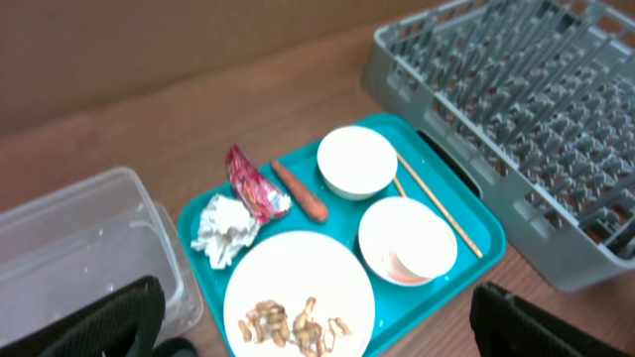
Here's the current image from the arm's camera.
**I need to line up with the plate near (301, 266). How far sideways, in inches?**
0.9 left

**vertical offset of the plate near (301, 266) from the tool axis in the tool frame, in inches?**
8.8 down

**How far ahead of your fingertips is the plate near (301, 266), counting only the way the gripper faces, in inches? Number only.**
10.6

